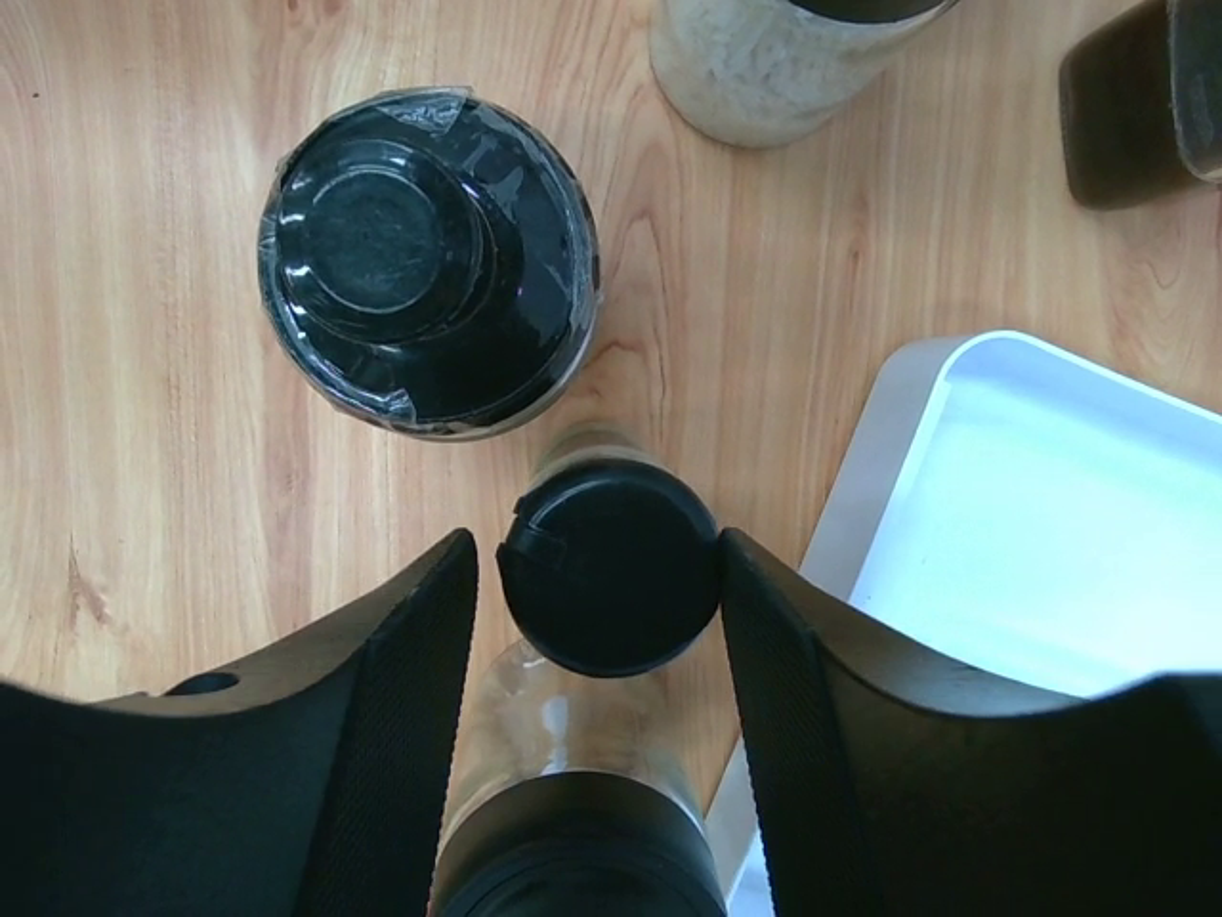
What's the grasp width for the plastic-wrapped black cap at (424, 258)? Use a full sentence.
The real-world width of the plastic-wrapped black cap at (424, 258) is close to 5.6 cm.
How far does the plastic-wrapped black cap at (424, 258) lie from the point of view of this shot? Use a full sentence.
The range from the camera to the plastic-wrapped black cap at (424, 258) is 8.7 cm.
